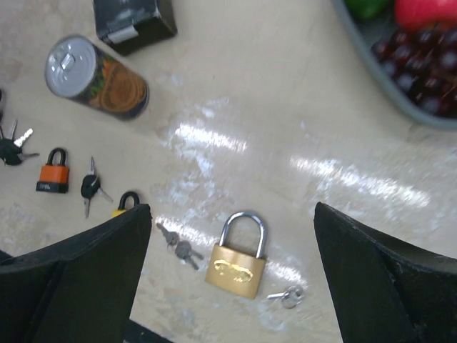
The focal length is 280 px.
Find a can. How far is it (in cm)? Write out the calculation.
Pixel: (84, 75)
Edges: (80, 103), (113, 57)
Size in pixels = sqrt((113 - 80)**2 + (103 - 57)**2) = 57 px
True size ~ 6.7 cm
Distance from the camera = focal length * true size / size in pixels = 280 * 6.7 / 57 = 32.9 cm
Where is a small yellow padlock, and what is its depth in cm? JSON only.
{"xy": [131, 194], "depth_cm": 39.4}
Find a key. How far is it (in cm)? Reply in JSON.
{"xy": [172, 237], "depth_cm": 38.2}
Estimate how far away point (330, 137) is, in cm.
33.9
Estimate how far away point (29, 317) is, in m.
0.063
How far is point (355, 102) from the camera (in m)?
0.334
